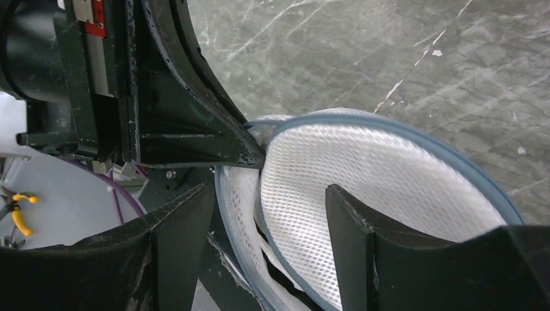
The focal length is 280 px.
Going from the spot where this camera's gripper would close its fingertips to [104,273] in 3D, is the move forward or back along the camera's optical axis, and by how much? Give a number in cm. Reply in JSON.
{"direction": "back", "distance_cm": 9.2}

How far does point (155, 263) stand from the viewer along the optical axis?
0.266 feet

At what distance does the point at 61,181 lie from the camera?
20.54 inches

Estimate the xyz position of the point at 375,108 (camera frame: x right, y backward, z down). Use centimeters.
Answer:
(9.7, -28.8, -4.7)

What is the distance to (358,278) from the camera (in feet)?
0.285

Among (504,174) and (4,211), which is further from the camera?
(4,211)

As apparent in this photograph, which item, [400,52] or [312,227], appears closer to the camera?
[312,227]

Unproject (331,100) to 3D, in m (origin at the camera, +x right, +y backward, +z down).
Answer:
(0.057, -0.308, -0.059)

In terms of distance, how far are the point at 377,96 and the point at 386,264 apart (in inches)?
9.83

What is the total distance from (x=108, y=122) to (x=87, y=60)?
0.120ft

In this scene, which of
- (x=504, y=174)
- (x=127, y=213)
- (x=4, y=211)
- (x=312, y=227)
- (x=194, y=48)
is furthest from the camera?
(x=4, y=211)

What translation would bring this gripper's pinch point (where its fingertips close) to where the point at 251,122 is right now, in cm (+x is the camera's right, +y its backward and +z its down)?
(-1.3, -3.5, -4.0)

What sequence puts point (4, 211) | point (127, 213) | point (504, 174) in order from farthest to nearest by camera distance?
point (4, 211), point (127, 213), point (504, 174)

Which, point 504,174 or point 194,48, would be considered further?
point 504,174

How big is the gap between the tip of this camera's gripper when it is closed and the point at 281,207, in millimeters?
54

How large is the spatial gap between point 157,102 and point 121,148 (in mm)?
35

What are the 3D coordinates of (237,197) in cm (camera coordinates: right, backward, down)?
(-3.0, -19.7, 3.0)

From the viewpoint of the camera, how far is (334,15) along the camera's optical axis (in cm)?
31.3

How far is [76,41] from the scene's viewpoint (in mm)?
115

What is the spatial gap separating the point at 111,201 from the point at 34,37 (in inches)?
15.18

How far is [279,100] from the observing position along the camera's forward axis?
33.6 centimetres

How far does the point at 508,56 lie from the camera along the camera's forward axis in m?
0.242

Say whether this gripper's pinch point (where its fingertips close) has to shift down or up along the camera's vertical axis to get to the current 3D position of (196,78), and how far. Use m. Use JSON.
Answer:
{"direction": "up", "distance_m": 0.060}

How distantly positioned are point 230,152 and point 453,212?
0.135 meters

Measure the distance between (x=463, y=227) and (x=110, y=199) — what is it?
485 millimetres

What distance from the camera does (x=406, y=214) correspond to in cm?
16.8

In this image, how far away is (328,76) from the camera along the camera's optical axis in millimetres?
312
